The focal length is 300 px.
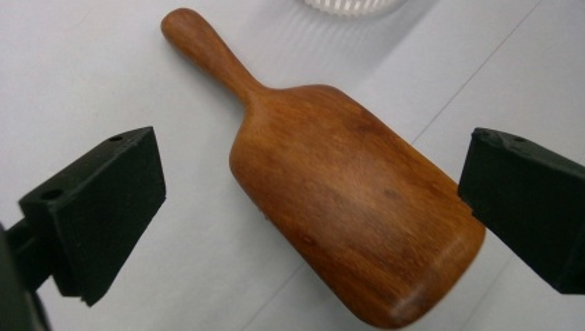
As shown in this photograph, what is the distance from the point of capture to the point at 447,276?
131mm

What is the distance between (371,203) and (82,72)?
0.692 ft

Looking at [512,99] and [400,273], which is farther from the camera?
[512,99]

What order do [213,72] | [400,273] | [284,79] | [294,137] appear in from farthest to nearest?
[284,79] > [213,72] > [294,137] > [400,273]

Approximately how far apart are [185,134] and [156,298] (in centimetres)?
10.1

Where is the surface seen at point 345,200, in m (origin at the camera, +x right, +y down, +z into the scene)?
(0.025, 0.017, 0.142)

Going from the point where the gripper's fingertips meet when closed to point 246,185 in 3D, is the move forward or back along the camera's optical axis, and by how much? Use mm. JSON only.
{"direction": "forward", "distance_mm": 50}

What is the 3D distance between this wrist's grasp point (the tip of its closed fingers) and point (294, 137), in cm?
5.0

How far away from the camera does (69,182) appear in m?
0.06

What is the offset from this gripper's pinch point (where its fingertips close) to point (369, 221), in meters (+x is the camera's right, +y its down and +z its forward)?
(0.031, 0.030, 0.030)

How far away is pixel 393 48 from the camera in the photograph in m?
0.22

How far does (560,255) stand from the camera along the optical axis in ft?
0.21

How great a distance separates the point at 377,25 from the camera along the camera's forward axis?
0.746ft

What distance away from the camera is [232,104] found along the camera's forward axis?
20.5cm

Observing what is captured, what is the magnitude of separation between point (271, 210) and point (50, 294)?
0.14 meters

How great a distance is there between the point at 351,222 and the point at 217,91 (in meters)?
0.13

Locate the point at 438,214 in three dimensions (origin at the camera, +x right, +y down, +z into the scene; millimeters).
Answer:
(67, 22, 137)

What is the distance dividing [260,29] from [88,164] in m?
0.19

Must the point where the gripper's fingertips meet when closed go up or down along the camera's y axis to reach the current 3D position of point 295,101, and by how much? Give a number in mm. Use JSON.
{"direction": "up", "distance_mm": 31}

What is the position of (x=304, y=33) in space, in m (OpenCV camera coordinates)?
(0.009, -0.098, 0.223)

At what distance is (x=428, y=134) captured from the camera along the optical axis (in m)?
0.21

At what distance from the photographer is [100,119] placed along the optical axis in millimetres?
197

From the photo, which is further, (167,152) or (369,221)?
(167,152)

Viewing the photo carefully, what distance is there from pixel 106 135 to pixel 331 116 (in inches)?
5.76

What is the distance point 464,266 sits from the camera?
0.13 meters

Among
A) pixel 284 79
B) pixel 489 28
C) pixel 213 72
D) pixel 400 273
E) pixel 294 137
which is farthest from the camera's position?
pixel 489 28

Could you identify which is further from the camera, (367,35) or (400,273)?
(367,35)
